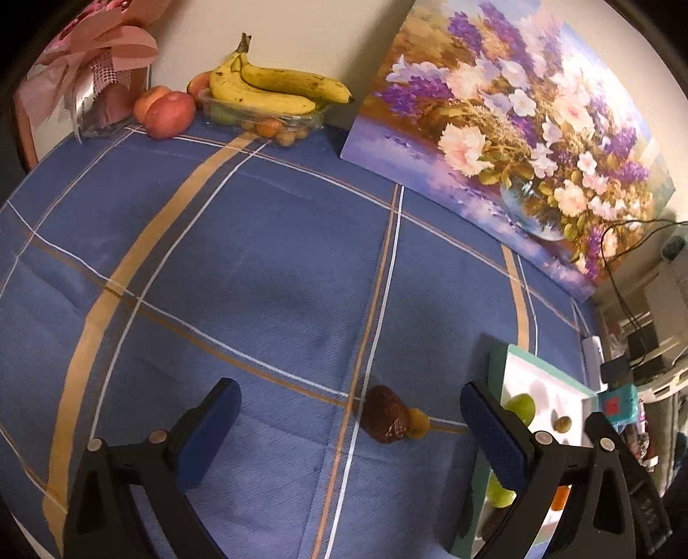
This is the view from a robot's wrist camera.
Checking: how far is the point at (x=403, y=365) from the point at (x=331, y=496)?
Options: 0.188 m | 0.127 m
0.127 m
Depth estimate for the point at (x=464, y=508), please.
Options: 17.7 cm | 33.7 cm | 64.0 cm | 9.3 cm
17.7 cm
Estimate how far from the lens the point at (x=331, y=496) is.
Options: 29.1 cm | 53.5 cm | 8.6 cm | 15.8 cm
15.8 cm
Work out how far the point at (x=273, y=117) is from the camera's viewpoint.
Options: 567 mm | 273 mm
273 mm
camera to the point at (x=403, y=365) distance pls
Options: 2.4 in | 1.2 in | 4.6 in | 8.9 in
8.9 in
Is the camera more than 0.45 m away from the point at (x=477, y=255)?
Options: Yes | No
No
